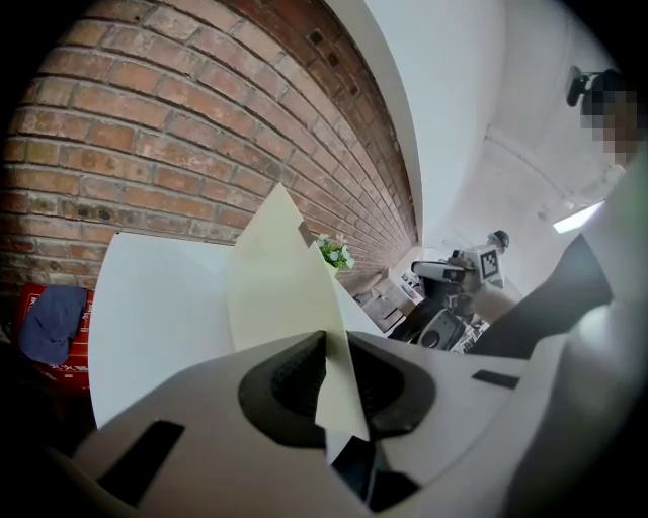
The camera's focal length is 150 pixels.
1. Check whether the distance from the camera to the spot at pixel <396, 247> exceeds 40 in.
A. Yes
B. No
A
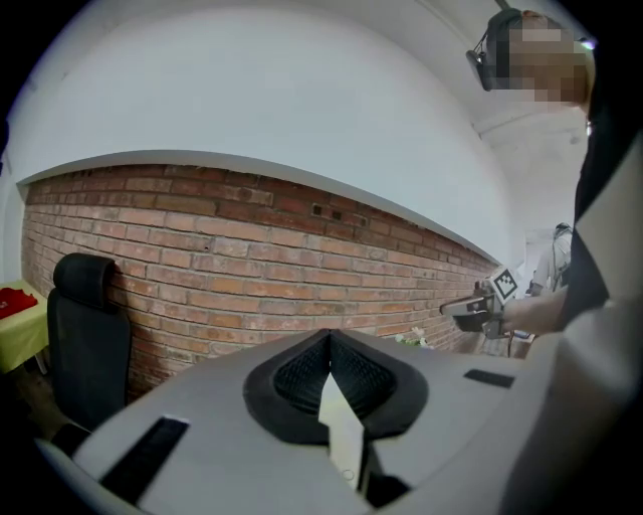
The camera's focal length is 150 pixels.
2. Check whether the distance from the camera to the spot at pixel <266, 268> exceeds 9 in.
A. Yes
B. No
A
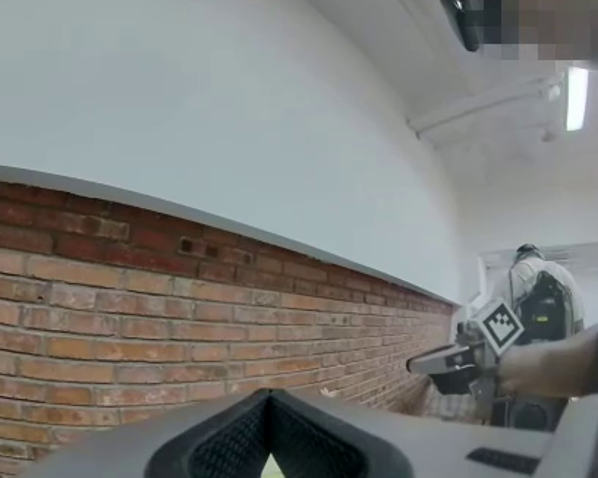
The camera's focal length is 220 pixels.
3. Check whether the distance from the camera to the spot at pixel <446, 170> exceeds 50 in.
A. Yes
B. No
A
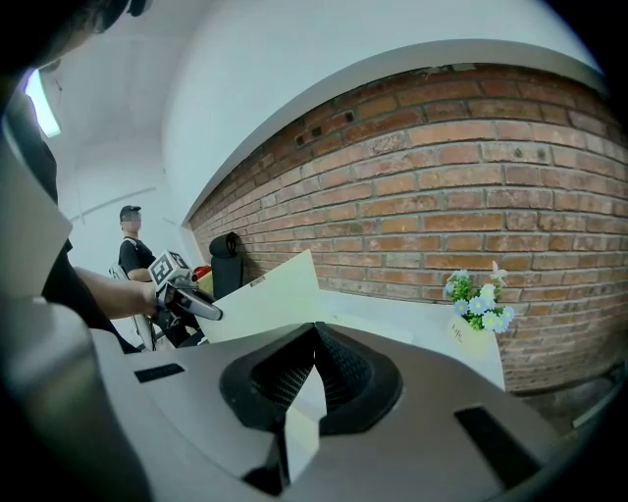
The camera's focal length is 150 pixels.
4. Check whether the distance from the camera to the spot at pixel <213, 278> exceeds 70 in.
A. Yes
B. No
B
